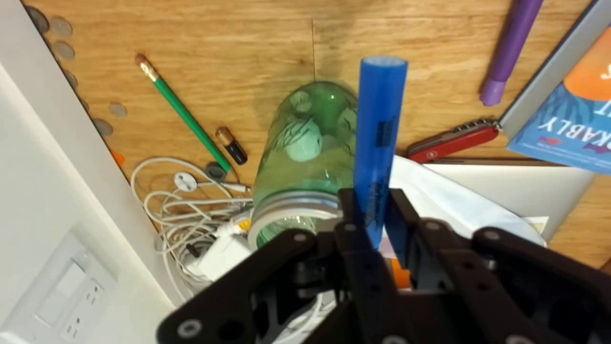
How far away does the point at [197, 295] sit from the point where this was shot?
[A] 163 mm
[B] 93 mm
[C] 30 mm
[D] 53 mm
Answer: [B] 93 mm
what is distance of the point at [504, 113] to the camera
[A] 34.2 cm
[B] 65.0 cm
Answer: [A] 34.2 cm
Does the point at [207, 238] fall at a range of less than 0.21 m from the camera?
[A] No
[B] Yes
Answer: [A] No
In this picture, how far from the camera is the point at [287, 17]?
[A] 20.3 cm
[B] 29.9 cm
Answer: [B] 29.9 cm
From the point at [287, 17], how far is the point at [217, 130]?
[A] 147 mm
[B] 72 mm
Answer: [A] 147 mm
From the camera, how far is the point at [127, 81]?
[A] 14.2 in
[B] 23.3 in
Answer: [A] 14.2 in
